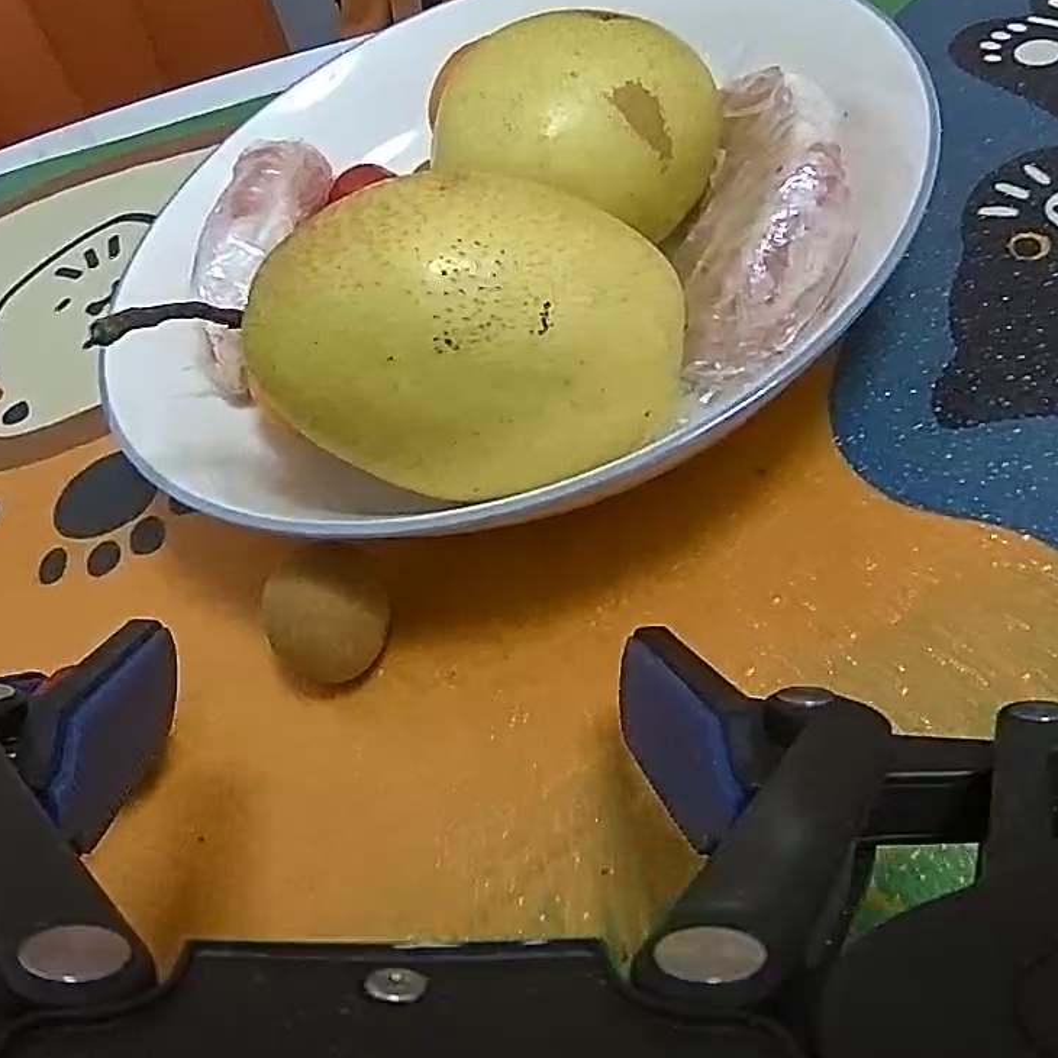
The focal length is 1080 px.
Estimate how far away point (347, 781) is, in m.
0.200
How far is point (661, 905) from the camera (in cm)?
15.8
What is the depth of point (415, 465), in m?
0.192
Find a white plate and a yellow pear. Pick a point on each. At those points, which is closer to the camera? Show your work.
White plate: at (206, 450), depth ≈ 24.1 cm
Yellow pear: at (473, 338), depth ≈ 17.8 cm
Compare the depths: 17.8 < 24.1
Answer: yellow pear
